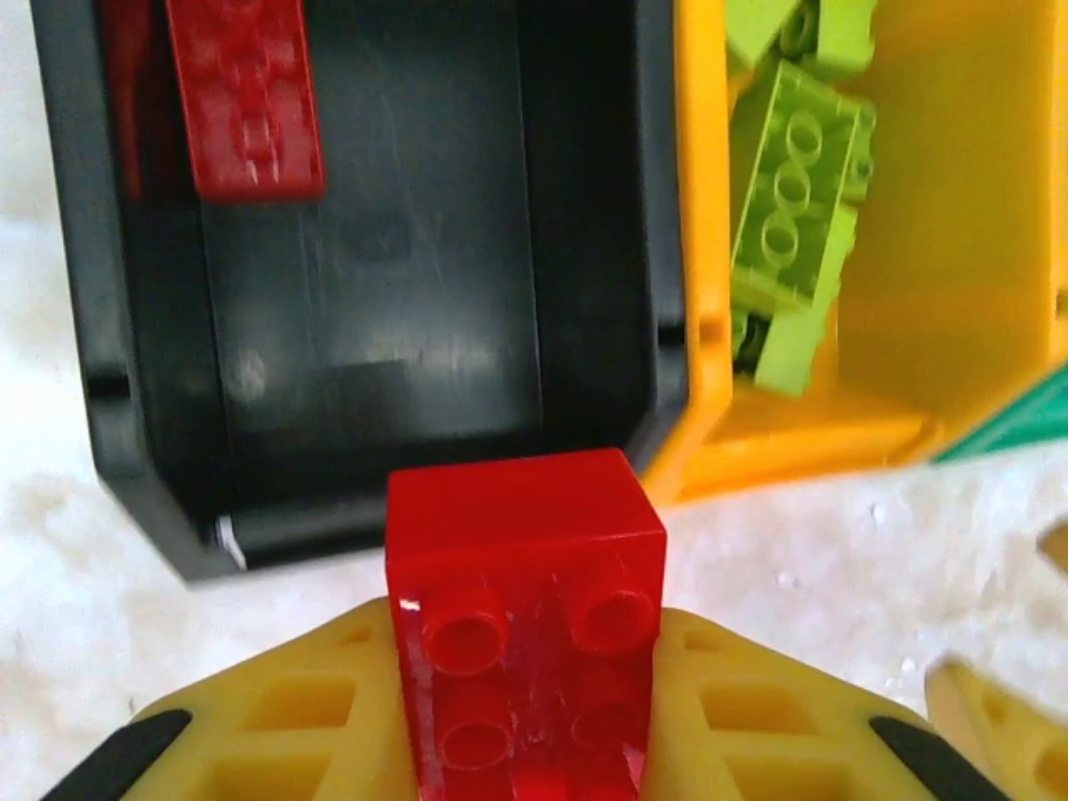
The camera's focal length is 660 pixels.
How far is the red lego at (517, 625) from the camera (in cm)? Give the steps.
Physical size: about 3.0 cm
Endpoints: (394, 625), (658, 625)
Size in pixels = 658 - 394 = 264 px
Depth = focal length * physical size / size in pixels = 660 * 3.0 / 264 = 7.5 cm
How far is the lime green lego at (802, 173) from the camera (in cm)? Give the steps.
Physical size: about 6.9 cm
Endpoints: (802, 70), (802, 311)
Size in pixels = 311 - 70 = 241 px
Depth = focal length * physical size / size in pixels = 660 * 6.9 / 241 = 18.9 cm
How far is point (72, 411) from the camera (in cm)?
18.3
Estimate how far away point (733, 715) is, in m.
0.070
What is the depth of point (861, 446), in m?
0.213
